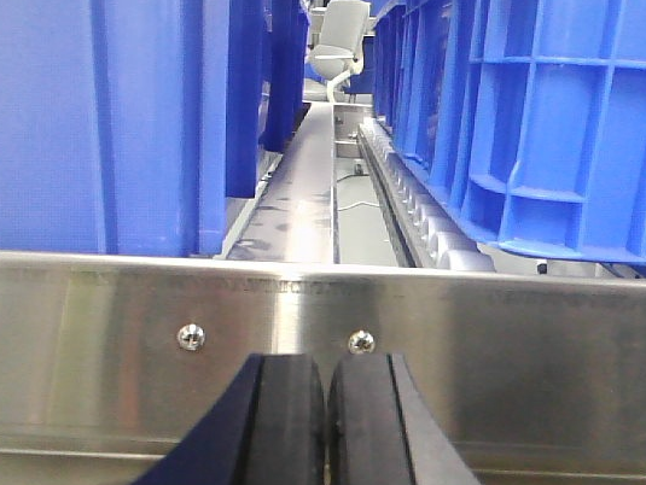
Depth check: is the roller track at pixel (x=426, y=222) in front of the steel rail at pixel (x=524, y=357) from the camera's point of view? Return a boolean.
false

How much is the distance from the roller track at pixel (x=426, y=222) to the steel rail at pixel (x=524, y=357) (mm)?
206 millimetres

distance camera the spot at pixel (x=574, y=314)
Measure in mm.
210 millimetres

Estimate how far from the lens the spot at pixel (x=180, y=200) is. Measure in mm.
236 millimetres

